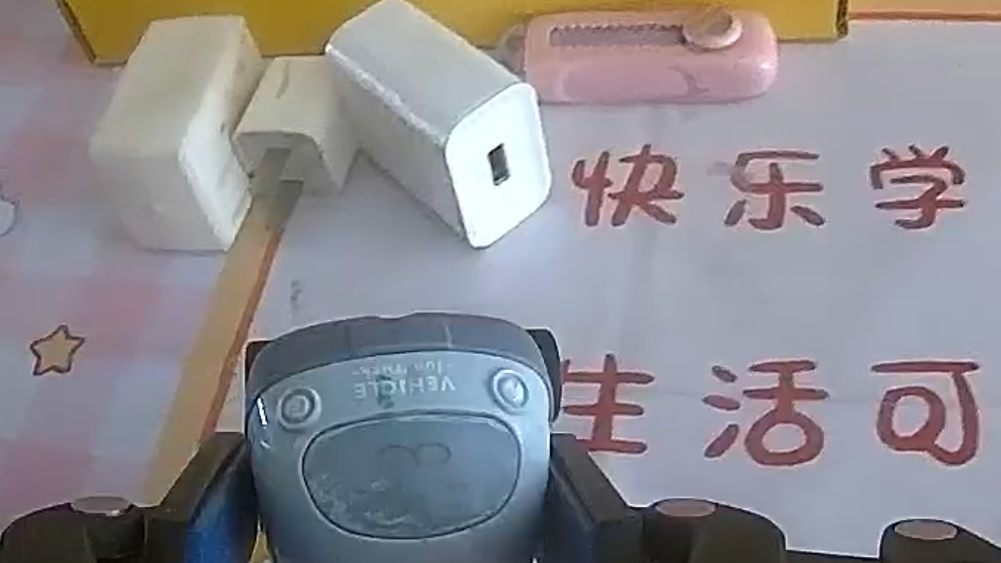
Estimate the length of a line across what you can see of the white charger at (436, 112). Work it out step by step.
Physical size ~ 6.7 cm
Edges: (338, 29), (543, 202)
Size in pixels = sqrt((543 - 338)**2 + (202 - 29)**2) = 268 px
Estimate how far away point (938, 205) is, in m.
0.247
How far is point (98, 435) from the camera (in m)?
0.262
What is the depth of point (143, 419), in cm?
26.3
